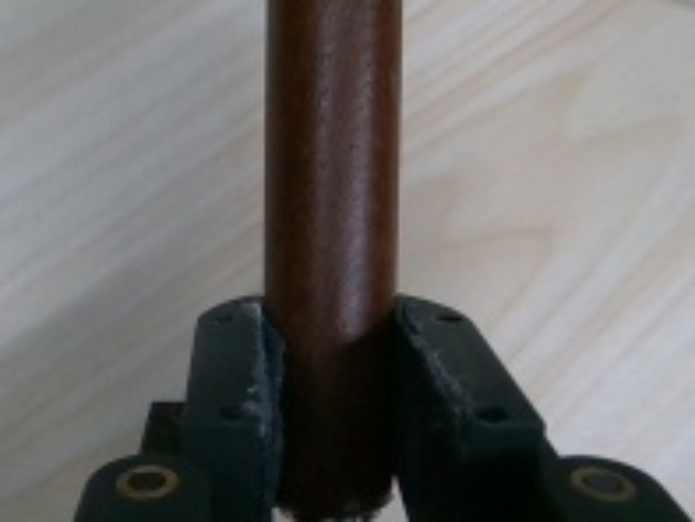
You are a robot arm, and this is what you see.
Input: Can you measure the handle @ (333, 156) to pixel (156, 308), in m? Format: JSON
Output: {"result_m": 0.061}
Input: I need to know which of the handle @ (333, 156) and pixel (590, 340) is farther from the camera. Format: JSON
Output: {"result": "pixel (590, 340)"}
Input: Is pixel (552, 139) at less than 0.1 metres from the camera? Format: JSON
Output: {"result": false}
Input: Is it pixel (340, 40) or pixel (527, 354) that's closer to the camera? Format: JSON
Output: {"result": "pixel (340, 40)"}
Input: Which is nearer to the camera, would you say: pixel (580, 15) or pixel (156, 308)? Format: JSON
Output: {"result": "pixel (156, 308)"}
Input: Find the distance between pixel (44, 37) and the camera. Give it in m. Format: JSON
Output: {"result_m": 0.146}
